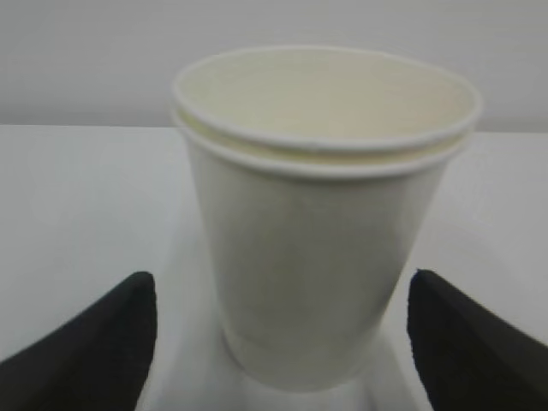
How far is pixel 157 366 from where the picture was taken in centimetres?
13.0

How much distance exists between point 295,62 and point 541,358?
9.4 cm

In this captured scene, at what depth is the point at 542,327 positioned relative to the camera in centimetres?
14.6

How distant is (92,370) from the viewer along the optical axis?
75 mm

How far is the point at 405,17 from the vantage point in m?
0.275

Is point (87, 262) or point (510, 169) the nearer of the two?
point (87, 262)

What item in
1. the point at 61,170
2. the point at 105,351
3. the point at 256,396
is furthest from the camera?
the point at 61,170

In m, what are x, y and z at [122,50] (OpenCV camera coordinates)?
(-0.102, -0.095, 0.284)

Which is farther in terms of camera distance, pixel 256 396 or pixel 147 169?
pixel 147 169

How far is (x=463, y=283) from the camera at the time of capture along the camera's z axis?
0.164m

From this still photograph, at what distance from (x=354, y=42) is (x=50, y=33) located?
200mm

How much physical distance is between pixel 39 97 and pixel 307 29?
0.194 metres

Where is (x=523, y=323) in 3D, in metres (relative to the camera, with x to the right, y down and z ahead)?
(0.087, 0.046, 0.148)

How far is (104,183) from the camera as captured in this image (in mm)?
222

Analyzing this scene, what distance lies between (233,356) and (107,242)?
8.0 centimetres

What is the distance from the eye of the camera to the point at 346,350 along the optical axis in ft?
0.385

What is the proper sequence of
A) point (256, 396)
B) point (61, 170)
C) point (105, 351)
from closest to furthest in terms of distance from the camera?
point (105, 351) → point (256, 396) → point (61, 170)

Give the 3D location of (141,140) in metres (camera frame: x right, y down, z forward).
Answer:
(-0.084, -0.032, 0.269)

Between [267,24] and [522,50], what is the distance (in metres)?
0.174

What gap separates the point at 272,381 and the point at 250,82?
88mm

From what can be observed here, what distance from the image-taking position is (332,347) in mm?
113

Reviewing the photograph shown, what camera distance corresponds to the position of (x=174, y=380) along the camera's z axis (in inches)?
4.93

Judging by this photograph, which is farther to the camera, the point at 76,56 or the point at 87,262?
the point at 76,56
